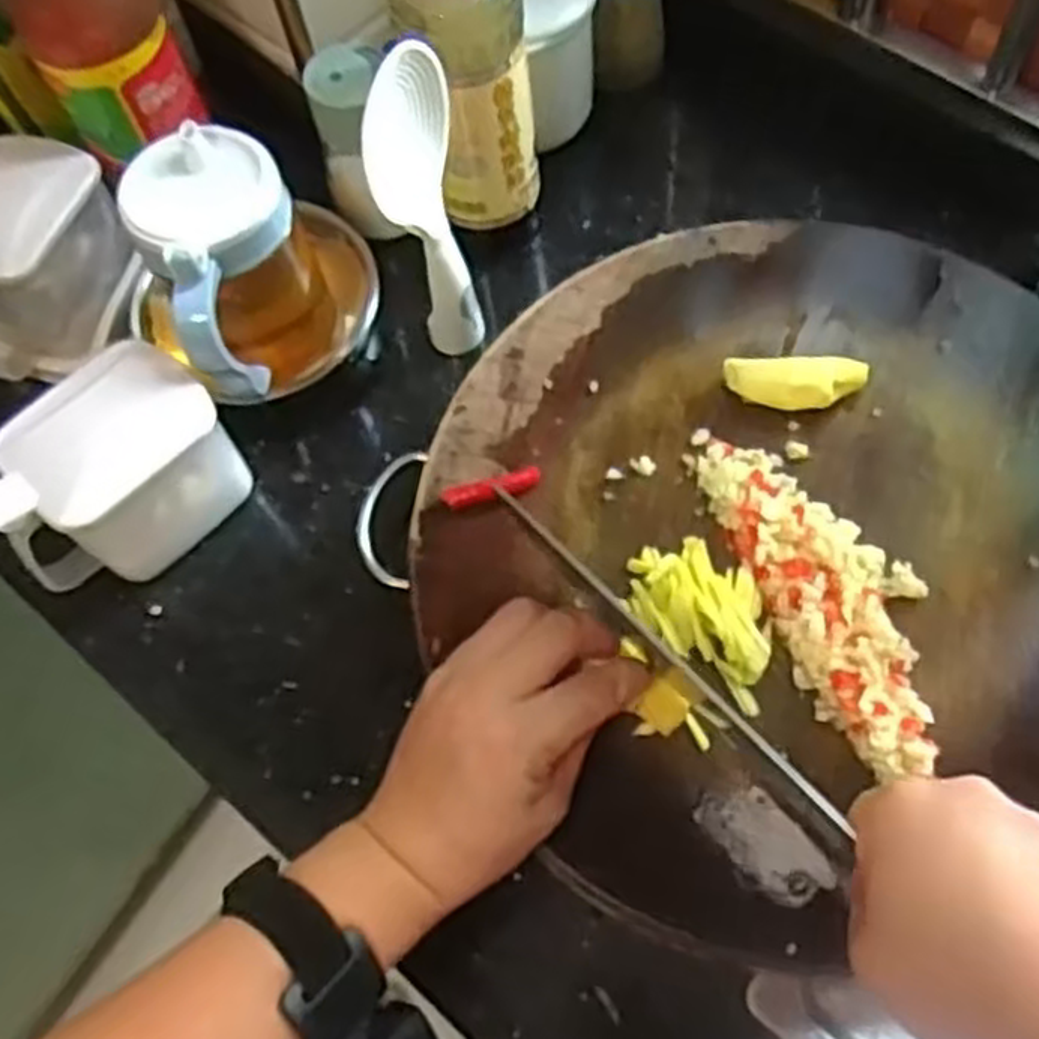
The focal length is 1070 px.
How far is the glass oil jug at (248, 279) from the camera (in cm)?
56.6
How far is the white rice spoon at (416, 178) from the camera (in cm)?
54.4
